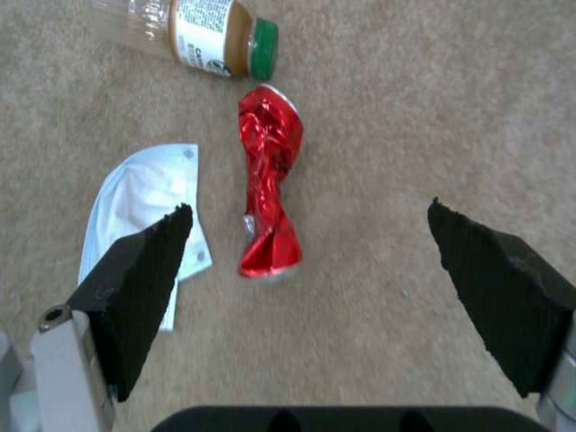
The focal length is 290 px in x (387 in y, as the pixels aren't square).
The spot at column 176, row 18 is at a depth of 0.223 m.
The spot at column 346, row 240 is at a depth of 0.251 m.
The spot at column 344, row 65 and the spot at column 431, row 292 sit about 0.171 m from each other.
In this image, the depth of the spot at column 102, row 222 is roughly 0.244 m.
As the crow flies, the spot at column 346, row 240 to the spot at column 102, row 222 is 0.206 m.
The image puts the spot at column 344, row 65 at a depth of 0.271 m.
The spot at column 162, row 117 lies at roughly 0.260 m from the camera.
